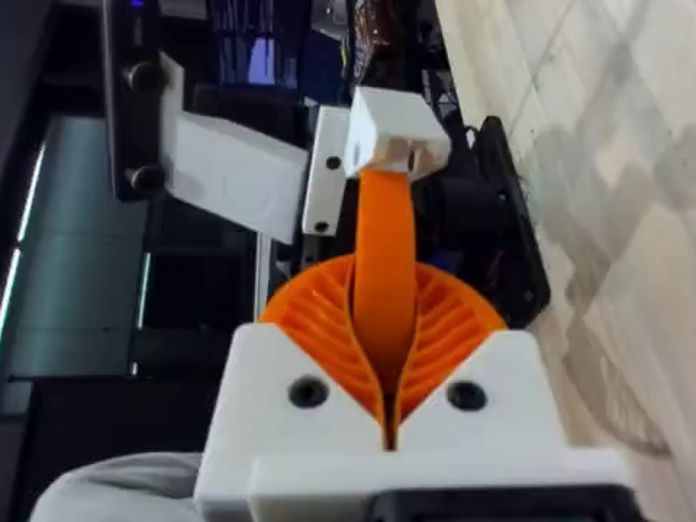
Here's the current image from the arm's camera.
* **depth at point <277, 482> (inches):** 4
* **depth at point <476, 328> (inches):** 6
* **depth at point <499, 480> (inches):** 4
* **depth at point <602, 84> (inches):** 13
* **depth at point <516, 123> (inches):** 18
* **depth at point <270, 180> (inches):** 12
